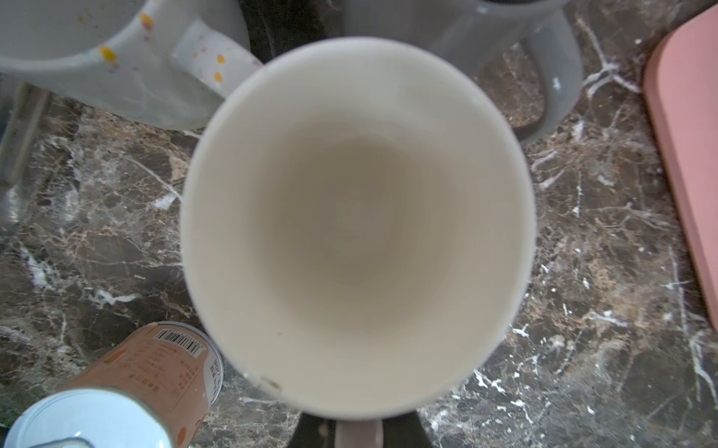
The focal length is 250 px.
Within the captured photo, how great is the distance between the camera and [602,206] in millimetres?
205

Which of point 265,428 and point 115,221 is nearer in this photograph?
point 115,221

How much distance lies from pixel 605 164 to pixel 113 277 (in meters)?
0.376

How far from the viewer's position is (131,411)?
120 mm

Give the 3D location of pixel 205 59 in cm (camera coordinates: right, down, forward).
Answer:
(-5.2, -5.3, 8.6)

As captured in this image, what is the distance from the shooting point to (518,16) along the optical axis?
0.241 feet

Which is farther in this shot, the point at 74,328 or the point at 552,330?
the point at 552,330

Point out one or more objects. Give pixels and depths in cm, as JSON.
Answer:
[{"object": "dark brown marble tabletop", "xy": [582, 271], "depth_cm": 21.0}]

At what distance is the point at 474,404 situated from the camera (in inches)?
8.39

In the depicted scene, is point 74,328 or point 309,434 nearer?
point 309,434

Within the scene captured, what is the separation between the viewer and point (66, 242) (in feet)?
0.544

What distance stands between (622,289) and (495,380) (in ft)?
0.435

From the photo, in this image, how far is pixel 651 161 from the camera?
0.206 m

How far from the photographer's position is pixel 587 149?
0.651 ft

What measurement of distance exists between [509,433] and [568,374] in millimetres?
71

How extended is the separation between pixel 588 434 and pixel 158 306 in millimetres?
379

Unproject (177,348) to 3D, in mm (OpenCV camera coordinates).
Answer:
(-114, 74, 160)

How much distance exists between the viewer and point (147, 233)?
17.0 cm
